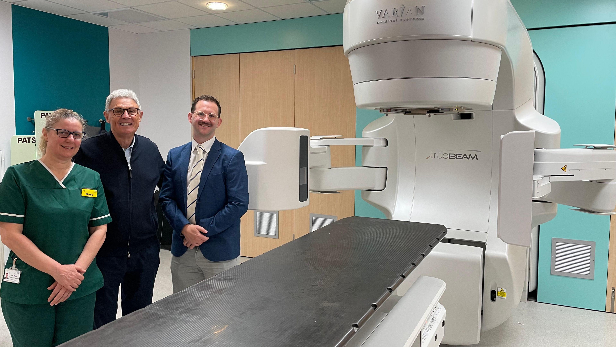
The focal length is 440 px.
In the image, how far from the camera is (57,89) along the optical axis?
3531 mm

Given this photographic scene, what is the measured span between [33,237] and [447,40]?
4.73 feet

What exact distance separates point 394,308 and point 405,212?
870 millimetres

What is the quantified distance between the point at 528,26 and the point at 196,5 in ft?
7.44

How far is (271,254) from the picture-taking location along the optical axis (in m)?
1.31

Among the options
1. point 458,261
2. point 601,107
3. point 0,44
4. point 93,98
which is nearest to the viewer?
point 458,261

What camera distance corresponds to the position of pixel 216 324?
82cm

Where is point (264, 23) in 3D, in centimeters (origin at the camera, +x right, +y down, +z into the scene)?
(-37, -125, 367)

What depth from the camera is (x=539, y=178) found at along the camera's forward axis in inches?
49.6

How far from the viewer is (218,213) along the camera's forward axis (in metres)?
1.75

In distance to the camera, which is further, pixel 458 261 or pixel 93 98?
pixel 93 98

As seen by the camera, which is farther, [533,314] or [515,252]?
[533,314]

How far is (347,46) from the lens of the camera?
1483 mm

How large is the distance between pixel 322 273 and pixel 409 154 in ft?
3.56

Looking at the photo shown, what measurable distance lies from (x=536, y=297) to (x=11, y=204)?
3.07 meters

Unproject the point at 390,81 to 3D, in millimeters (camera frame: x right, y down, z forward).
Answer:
(256, -285, 1360)

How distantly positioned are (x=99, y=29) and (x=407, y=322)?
12.5 feet

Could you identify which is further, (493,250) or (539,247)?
(539,247)

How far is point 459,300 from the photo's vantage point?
1.82 meters

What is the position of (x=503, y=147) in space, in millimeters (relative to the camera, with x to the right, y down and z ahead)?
(562, -74, 1258)

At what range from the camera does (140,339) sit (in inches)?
29.5

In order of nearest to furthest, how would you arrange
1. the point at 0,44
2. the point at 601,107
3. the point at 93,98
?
the point at 601,107 < the point at 0,44 < the point at 93,98

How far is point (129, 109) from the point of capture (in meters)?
1.66
